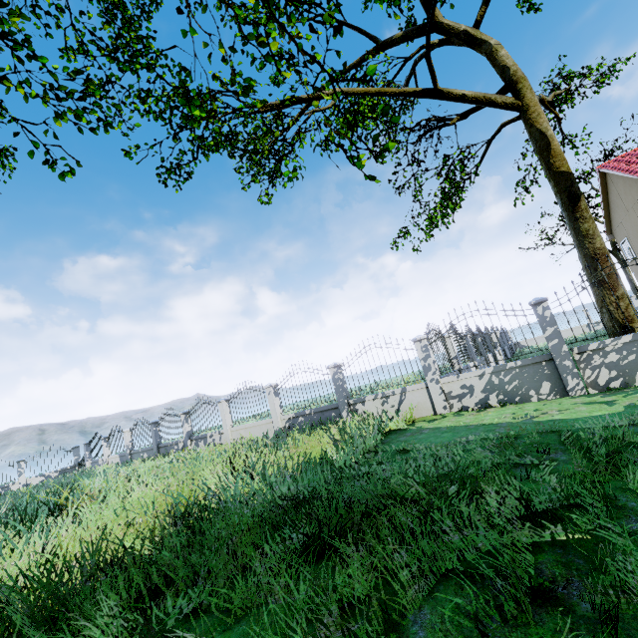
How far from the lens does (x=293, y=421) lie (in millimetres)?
12359

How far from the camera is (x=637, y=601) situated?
1760mm

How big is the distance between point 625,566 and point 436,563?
45.5 inches

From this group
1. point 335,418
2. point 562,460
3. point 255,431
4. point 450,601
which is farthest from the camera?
point 255,431

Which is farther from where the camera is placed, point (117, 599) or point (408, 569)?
point (117, 599)

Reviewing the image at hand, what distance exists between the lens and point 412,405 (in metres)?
9.34

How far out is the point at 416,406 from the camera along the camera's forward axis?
9.63m

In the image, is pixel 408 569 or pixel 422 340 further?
pixel 422 340

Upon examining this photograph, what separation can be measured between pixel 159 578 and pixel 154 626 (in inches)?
30.9

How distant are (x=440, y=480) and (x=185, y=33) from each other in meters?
8.27

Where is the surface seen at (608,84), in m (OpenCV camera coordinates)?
(21.22, -17.20, 23.38)

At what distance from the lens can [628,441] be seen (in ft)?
12.6

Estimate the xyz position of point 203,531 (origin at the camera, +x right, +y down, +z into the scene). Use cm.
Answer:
(-148, 274, 411)

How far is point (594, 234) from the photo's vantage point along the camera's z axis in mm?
13594

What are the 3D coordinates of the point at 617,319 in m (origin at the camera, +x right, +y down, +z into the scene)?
(12.45, 0.02, 13.30)

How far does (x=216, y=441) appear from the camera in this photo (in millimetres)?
14984

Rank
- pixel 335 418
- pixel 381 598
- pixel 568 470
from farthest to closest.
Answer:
pixel 335 418 → pixel 568 470 → pixel 381 598

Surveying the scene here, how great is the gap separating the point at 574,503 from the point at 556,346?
595 centimetres

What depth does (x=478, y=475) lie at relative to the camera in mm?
3713

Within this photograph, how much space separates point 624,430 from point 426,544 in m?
2.97

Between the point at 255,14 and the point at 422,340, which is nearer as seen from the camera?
the point at 422,340

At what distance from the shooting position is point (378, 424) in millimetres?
8906

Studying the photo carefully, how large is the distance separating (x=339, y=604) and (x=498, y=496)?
176 centimetres
